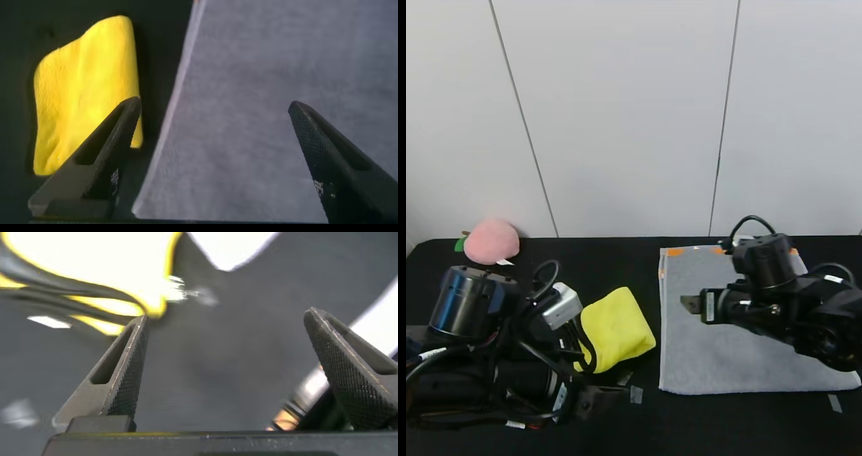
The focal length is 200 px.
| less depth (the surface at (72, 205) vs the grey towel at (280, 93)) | The surface at (72, 205). |
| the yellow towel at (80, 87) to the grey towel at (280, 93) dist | 20.2 centimetres. |
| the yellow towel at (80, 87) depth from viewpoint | 21.1 centimetres. |
